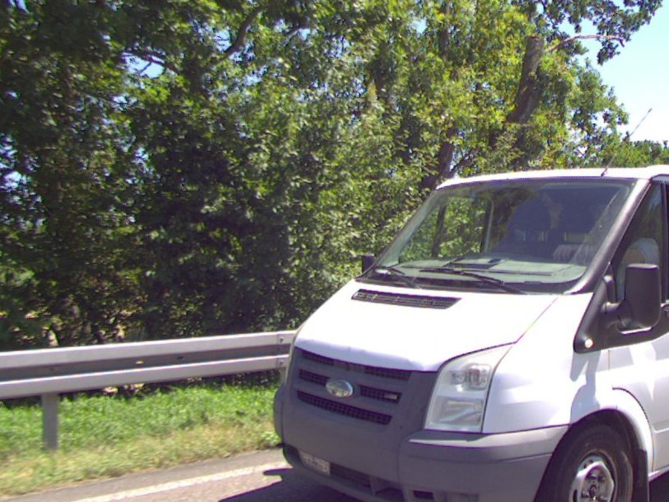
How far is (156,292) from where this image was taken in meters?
10.0

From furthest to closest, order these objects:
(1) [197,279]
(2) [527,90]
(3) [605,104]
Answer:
(3) [605,104] > (2) [527,90] > (1) [197,279]

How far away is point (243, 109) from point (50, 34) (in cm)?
263

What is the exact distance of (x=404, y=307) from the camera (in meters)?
4.76

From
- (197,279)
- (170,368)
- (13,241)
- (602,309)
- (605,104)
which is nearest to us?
(602,309)

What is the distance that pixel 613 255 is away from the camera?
442 centimetres

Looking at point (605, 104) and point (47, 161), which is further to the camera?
point (605, 104)

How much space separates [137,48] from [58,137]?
145cm

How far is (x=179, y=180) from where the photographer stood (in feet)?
34.0

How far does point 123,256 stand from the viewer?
10.5 metres

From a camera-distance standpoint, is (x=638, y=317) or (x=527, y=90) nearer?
(x=638, y=317)

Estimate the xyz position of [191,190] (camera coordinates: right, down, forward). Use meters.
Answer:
(-1.65, -0.69, 9.81)

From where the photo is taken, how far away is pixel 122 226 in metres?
11.1

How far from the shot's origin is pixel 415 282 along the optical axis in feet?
16.3

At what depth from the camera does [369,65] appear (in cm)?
988

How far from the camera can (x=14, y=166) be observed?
35.7 feet

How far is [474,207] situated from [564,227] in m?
0.88

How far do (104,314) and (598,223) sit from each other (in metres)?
7.04

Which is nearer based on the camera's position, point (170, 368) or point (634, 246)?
point (634, 246)

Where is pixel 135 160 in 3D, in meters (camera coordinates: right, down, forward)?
(-2.45, -1.09, 10.49)

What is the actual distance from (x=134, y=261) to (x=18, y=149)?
1942 mm

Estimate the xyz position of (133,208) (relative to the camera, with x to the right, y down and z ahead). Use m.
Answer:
(-2.39, -0.50, 10.15)

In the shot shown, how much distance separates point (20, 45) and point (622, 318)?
7275mm
